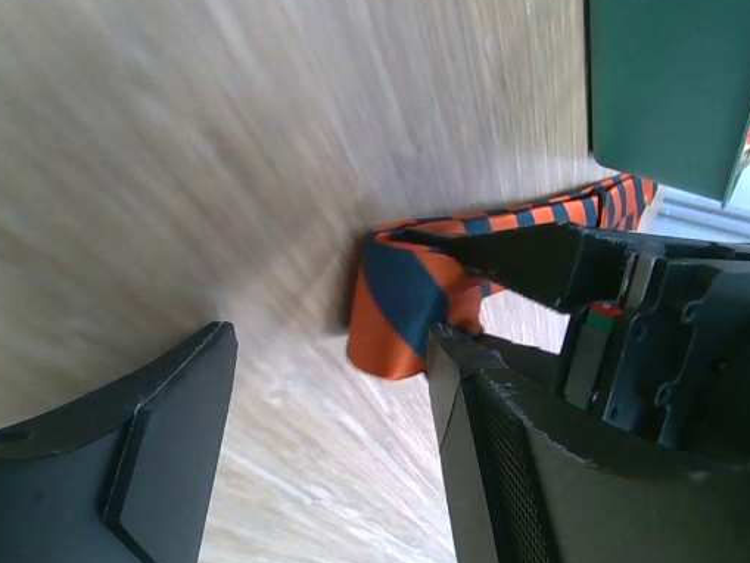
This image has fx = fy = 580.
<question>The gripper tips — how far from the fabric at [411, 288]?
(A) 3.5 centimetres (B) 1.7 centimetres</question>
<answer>A</answer>
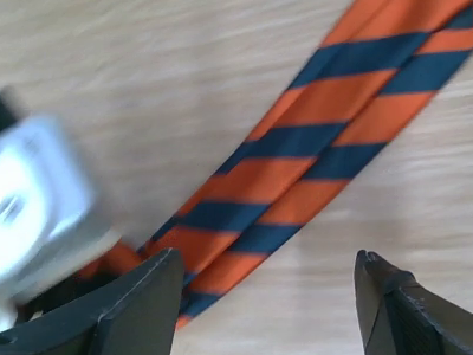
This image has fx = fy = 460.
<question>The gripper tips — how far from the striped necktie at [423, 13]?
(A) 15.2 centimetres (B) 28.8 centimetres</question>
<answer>A</answer>
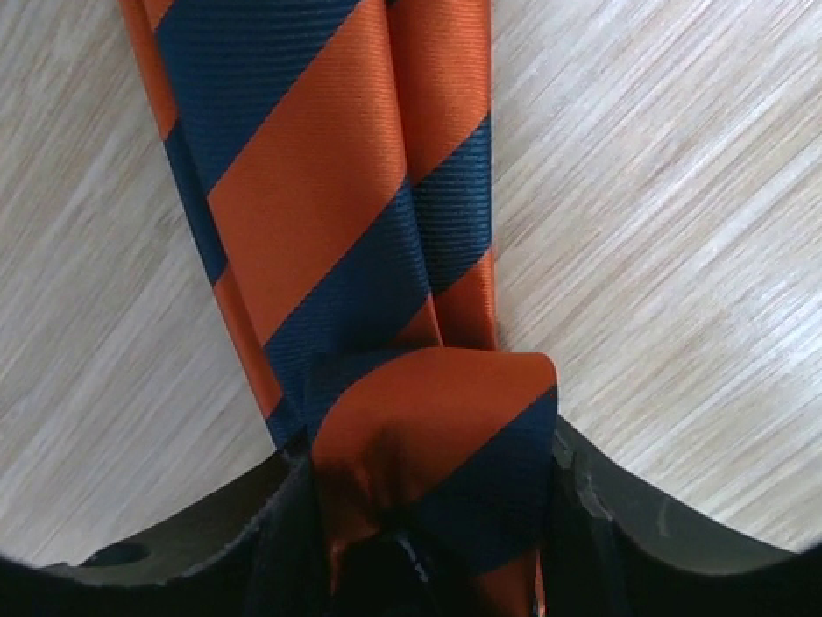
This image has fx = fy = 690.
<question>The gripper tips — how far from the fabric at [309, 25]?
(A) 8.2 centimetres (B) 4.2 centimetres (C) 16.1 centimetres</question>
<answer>A</answer>
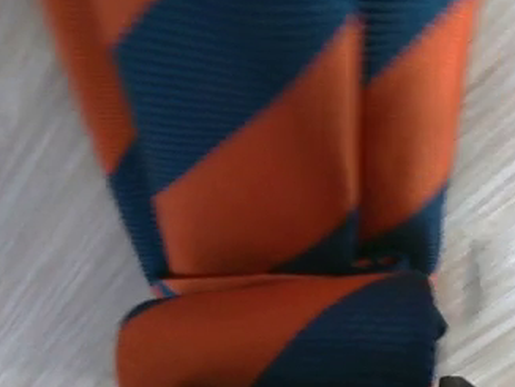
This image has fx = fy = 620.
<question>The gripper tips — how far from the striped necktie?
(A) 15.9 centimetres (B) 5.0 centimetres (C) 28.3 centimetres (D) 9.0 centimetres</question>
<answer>D</answer>
